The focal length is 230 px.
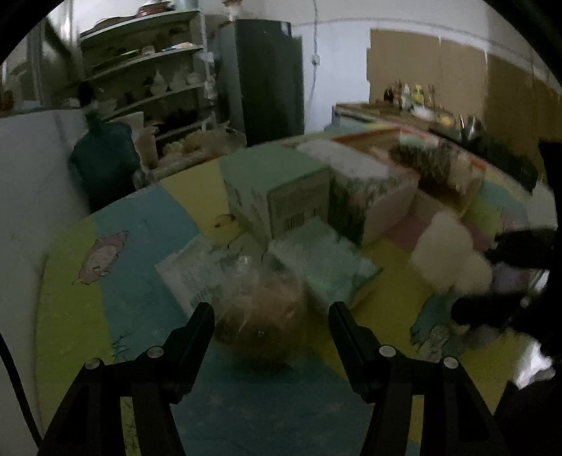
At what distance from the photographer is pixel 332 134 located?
1.576 feet

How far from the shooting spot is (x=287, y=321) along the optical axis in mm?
108

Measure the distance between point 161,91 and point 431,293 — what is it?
76.57 inches

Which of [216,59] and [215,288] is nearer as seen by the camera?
[215,288]

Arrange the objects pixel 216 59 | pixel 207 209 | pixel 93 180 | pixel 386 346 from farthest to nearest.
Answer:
pixel 216 59, pixel 93 180, pixel 207 209, pixel 386 346

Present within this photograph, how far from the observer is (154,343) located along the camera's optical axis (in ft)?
0.438

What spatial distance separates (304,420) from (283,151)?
0.214 metres

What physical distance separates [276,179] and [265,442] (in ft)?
0.576

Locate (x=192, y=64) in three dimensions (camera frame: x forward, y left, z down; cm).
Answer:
(153.6, 75.3, -147.7)

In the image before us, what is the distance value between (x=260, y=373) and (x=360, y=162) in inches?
7.76

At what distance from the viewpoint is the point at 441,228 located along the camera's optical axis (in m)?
0.119

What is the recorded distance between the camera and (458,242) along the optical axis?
110 mm

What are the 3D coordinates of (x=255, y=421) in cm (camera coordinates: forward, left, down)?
(9.5, 1.4, 11.0)

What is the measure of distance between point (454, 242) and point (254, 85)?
6.435ft

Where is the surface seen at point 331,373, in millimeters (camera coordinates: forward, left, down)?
(118, -32, 89)

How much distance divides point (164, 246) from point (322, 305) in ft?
0.554

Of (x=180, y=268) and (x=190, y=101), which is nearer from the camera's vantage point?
(x=180, y=268)

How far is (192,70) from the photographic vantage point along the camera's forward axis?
1.568 metres

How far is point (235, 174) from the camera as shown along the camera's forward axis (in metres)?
0.190

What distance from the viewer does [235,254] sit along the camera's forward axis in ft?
0.653

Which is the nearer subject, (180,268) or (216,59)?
(180,268)

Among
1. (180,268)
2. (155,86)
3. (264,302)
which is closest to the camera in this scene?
(264,302)

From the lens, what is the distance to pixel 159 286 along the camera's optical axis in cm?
17.5
